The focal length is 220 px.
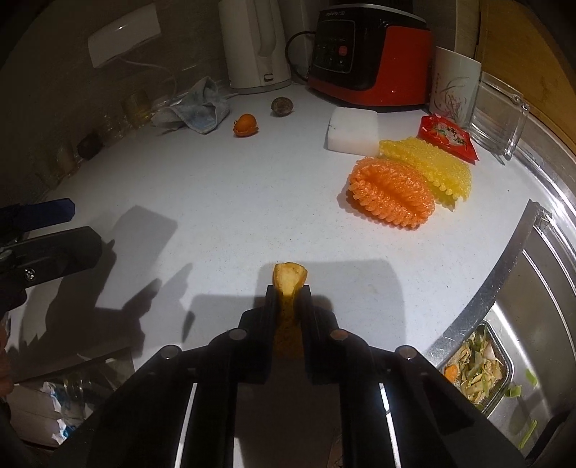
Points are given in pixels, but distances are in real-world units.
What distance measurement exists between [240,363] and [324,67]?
1.370 feet

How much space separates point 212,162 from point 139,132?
343 mm

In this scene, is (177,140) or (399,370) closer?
(399,370)

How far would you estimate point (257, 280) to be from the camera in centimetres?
14.9

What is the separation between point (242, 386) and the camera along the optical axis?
10.7 centimetres

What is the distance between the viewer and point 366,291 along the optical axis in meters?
0.135

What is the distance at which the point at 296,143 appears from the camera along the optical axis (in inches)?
9.86

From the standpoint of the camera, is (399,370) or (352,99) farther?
(352,99)

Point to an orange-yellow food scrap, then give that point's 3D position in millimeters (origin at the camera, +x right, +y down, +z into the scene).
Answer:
(288, 279), at (0, 24, 126)

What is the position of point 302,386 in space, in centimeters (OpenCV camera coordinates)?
(0.8, 8.4, 10.5)

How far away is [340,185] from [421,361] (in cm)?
16.5

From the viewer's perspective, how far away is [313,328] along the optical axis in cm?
8.5

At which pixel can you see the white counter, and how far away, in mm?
(223, 201), 201 mm

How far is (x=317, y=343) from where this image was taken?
0.250 feet

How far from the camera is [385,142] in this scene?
190 mm

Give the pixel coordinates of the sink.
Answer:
(540, 288)

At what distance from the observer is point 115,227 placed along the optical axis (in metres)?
0.203

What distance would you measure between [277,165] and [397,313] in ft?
0.589

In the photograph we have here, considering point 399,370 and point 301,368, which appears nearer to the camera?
point 399,370

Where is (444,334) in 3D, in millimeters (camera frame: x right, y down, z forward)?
(101, 63, 108)
